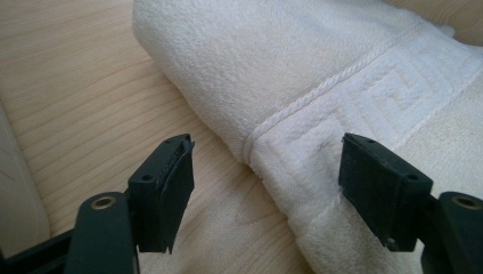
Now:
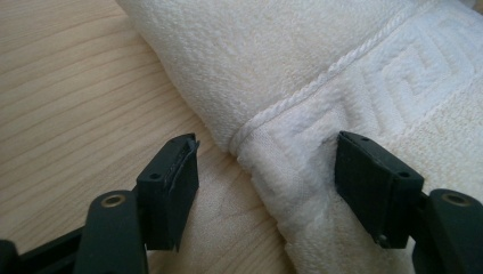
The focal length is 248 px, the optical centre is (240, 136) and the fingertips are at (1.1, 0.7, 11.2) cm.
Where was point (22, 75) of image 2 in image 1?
[77, 115]
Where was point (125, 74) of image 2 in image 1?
[155, 110]
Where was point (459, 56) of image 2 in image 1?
[438, 78]
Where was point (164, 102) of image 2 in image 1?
[187, 131]
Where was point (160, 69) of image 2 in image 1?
[182, 103]
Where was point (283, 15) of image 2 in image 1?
[275, 48]
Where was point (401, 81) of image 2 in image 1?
[387, 99]
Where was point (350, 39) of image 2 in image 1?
[332, 66]
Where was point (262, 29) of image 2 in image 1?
[258, 58]
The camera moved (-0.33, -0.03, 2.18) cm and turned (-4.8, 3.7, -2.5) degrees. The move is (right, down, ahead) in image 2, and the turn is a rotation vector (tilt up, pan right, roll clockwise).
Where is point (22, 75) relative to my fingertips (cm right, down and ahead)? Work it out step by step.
Match in image 1: (77, 115)
Lens distortion: small
Corrected for the turn = (77, 115) rotated by (4.8, -3.7, 2.5) degrees = (52, 84)
Parallax in x = 52 − 22 = 30 px
Pixels from centre = 52 − 240 = -188 px
Depth = (focal length × move right − pixels from centre × move ahead) / parallax = (248 × (-0.33) − (-188) × 2.18) / 30 = (-81.84 − (-409.84)) / 30 = 328 / 30 = 10.9 cm
Right of the camera = (x − centre x) × depth / focal length = (22 − 240) × 10.9 / 248 = -9.6 cm
Down from the camera = (y − centre y) × depth / focal length = (75 − 136) × 10.9 / 248 = -2.7 cm
Offset = (right, down, depth) − fingertips = (-9.6, -2.7, 10.9) − (1.1, 0.7, 11.2) = (-10.7, -3.4, -0.3) cm
Is that point where the fingertips would close? no
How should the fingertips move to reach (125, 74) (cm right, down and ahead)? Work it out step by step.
Match in image 1: (155, 110)
Lens distortion: small
Corrected for the turn = (155, 110) rotated by (4.8, -3.7, 2.5) degrees = (137, 84)
Parallax in x = 137 − 125 = 12 px
Pixels from centre = 137 − 240 = -103 px
Depth = (focal length × move right − pixels from centre × move ahead) / parallax = (248 × (-0.33) − (-103) × 2.18) / 12 = (-81.84 − (-224.54)) / 12 = 142.7 / 12 = 11.9 cm
Right of the camera = (x − centre x) × depth / focal length = (125 − 240) × 11.9 / 248 = -5.5 cm
Down from the camera = (y − centre y) × depth / focal length = (74 − 136) × 11.9 / 248 = -3.0 cm
Offset = (right, down, depth) − fingertips = (-5.5, -3.0, 11.9) − (1.1, 0.7, 11.2) = (-6.6, -3.7, 0.7) cm
Is that point where the fingertips would close? no
